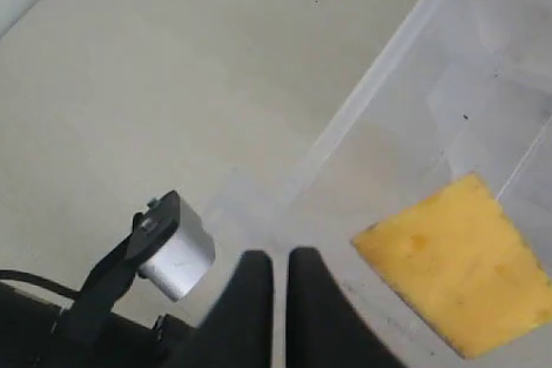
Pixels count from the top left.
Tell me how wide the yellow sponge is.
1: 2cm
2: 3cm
2

